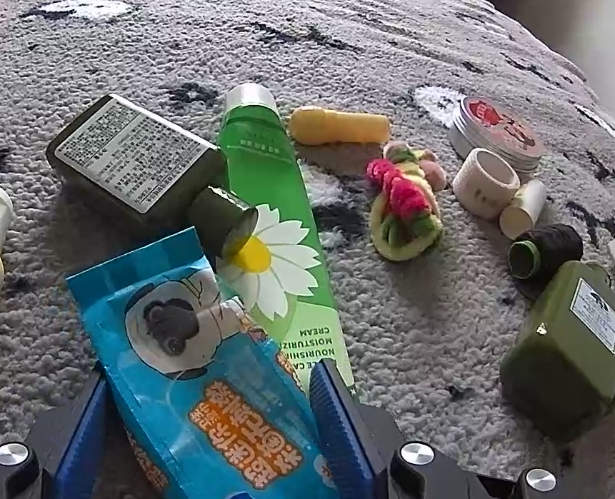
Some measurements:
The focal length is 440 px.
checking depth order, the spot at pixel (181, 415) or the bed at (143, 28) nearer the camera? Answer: The spot at pixel (181, 415) is closer.
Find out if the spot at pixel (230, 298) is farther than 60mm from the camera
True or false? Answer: true
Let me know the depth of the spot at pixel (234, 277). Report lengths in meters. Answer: Roughly 0.148m from the viewpoint.
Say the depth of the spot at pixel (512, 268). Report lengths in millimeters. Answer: It's 208mm away.
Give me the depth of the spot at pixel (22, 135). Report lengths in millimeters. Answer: Around 171mm.
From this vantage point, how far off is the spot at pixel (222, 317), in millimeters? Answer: I'd estimate 113mm.
